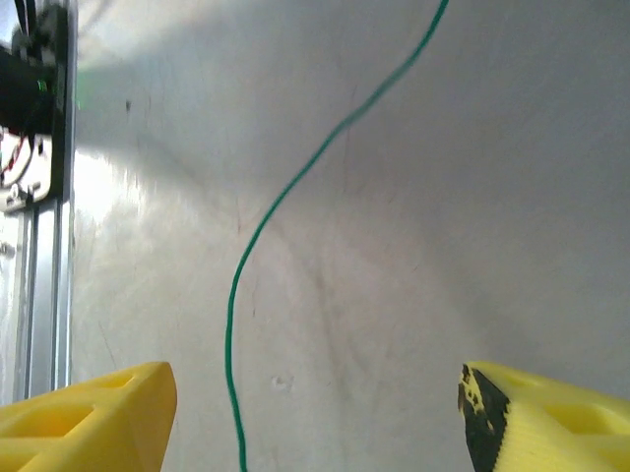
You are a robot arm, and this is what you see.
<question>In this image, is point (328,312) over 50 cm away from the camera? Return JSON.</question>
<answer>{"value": false}</answer>
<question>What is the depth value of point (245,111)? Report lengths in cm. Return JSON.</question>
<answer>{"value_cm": 24.4}</answer>
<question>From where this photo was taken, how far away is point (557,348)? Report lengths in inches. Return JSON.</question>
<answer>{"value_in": 6.0}</answer>
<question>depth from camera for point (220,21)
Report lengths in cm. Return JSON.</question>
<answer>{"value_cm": 27.1}</answer>
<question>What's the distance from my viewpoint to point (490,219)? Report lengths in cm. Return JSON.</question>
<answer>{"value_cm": 17.1}</answer>
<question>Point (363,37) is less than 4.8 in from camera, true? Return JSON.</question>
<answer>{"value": false}</answer>
